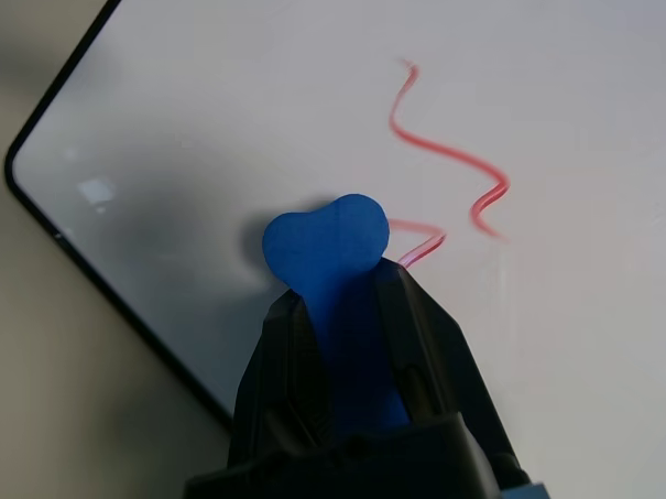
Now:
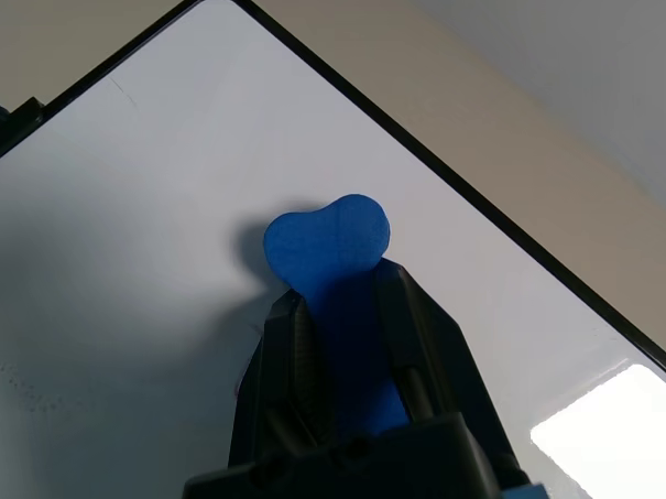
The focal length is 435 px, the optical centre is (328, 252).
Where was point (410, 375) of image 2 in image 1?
on the gripper
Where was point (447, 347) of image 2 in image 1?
on the gripper
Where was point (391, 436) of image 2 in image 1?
on the gripper
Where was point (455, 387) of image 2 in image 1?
on the gripper
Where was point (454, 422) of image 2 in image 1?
on the gripper
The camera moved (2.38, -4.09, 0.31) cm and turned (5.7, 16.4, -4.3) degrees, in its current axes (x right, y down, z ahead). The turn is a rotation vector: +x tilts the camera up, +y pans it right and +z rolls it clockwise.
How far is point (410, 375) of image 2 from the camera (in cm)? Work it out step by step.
Same point in image 1: it moves with the camera, so can't triangulate
Depth ~ 8.6 cm
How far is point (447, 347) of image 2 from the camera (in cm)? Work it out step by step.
Same point in image 1: it moves with the camera, so can't triangulate
Depth ~ 9.6 cm
